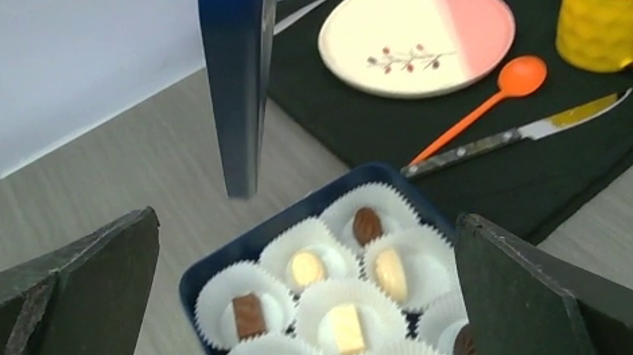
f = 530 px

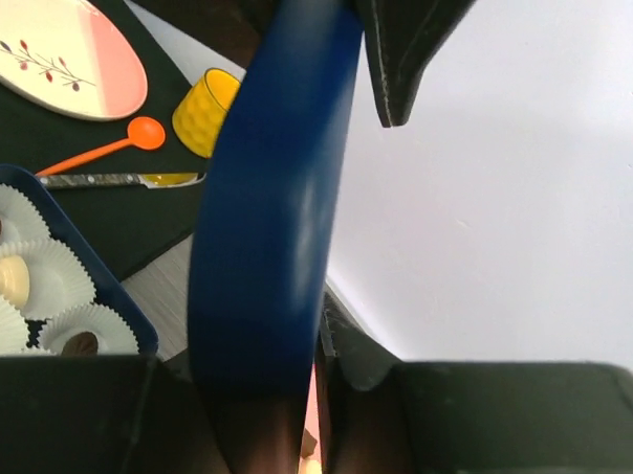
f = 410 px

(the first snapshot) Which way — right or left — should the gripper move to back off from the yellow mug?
Left.
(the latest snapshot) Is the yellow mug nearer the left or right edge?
Left.
